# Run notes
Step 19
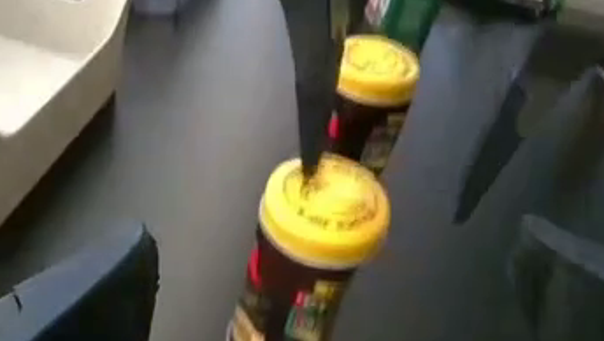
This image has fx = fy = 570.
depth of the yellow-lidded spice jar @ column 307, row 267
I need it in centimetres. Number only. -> 20.5
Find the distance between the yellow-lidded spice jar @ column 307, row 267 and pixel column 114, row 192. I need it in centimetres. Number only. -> 17.4
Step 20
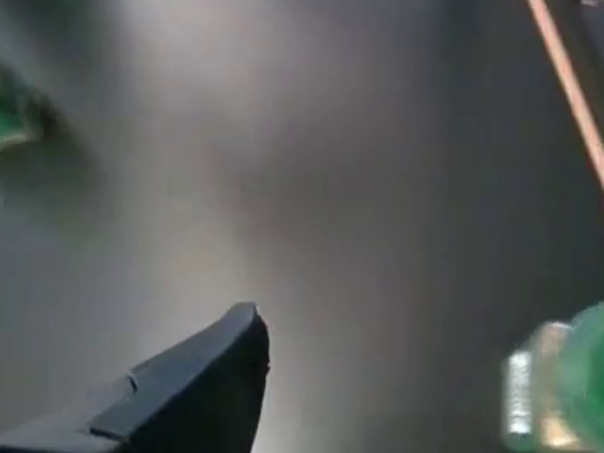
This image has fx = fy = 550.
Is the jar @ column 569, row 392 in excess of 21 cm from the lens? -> no
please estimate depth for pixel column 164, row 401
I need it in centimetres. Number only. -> 7.0
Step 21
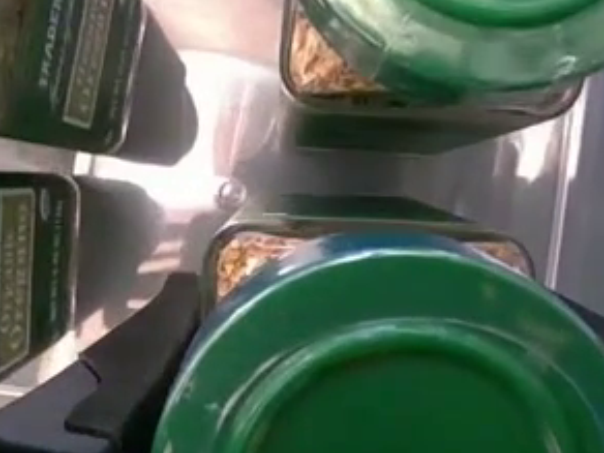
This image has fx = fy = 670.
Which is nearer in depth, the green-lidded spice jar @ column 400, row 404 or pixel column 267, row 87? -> green-lidded spice jar @ column 400, row 404
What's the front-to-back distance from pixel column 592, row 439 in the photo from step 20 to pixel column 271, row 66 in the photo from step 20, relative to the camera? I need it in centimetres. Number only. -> 17.9
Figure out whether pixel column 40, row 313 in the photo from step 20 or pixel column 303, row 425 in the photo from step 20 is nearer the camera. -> pixel column 303, row 425 in the photo from step 20
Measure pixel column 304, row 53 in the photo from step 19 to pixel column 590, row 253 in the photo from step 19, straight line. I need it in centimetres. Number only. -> 12.9
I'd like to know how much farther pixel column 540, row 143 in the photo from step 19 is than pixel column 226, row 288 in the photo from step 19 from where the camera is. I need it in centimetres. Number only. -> 17.6
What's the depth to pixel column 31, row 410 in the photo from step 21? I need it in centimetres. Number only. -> 6.3
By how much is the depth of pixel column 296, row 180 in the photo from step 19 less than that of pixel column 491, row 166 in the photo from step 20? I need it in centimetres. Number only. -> 4.1
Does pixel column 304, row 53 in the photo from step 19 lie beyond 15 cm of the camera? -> yes
